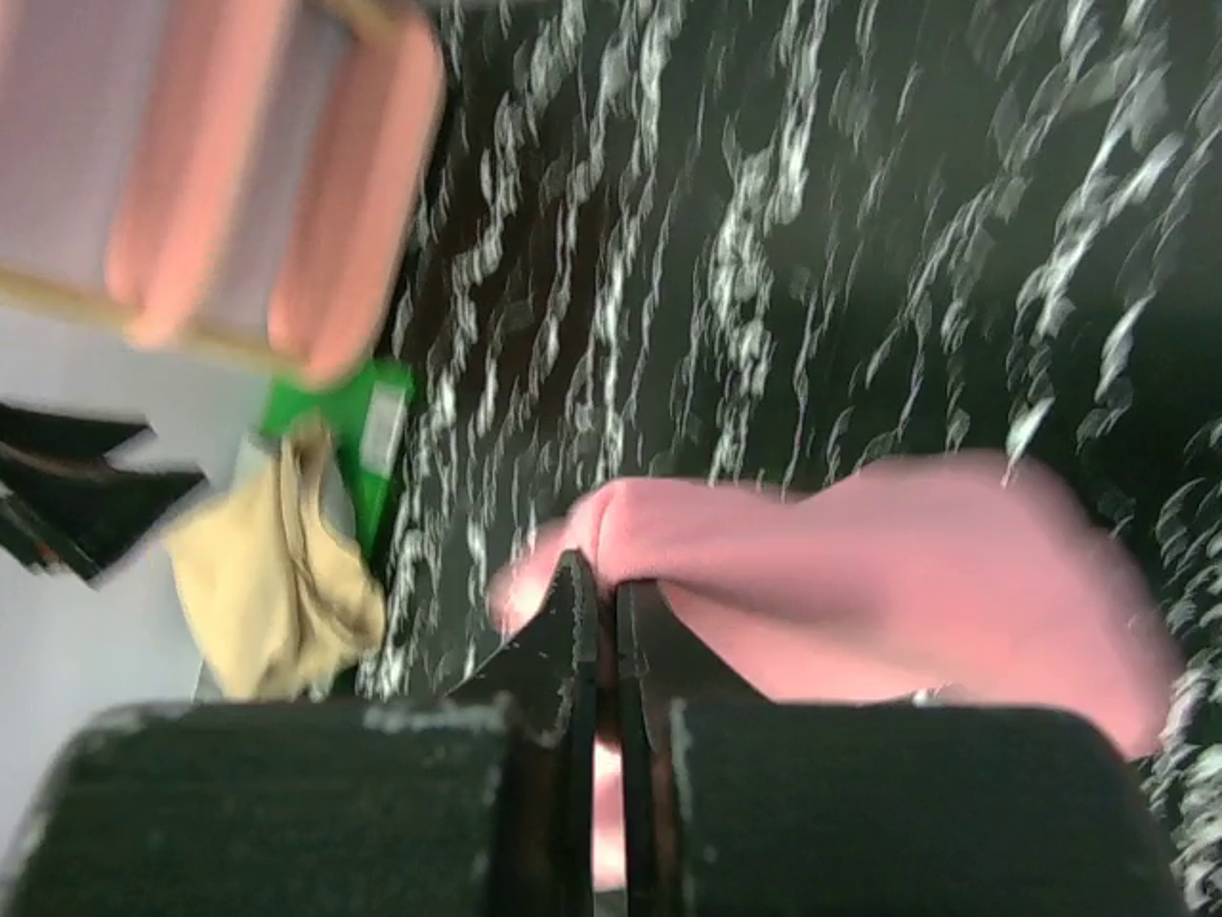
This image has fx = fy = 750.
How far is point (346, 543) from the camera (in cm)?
68.0
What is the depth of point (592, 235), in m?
0.609
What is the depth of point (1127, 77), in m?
0.414
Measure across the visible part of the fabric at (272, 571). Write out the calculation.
True span ~ 21.0 cm
Opposite edges: (244, 484), (310, 685)
Span in pixels = sqrt((310 - 244)**2 + (685 - 484)**2) = 212 px
